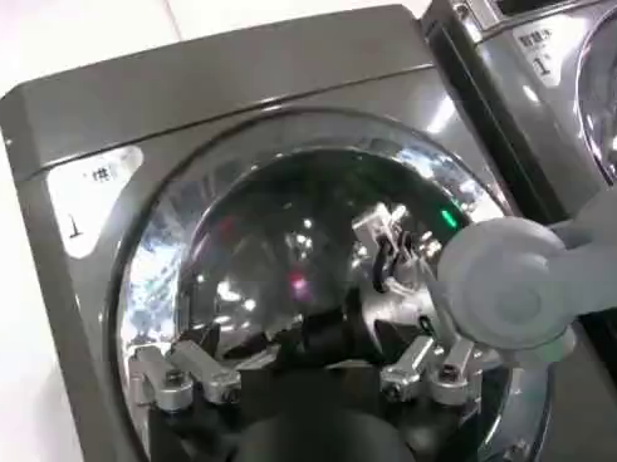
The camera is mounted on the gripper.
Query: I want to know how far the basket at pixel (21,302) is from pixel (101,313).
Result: I can't find the basket in this picture.
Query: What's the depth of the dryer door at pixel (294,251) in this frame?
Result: 532 millimetres
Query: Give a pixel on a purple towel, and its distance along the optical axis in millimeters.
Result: I can't find the purple towel in this picture.
